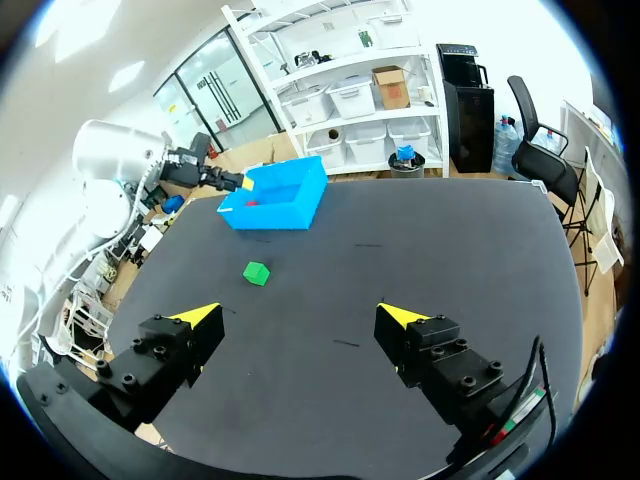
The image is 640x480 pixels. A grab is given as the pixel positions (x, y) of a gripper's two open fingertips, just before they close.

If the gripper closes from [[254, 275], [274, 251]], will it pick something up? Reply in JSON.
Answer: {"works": false, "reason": "finger_hits_object"}

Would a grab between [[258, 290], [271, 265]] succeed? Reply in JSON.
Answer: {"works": true}

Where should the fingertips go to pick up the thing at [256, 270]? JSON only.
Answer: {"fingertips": [[251, 290], [271, 264]]}

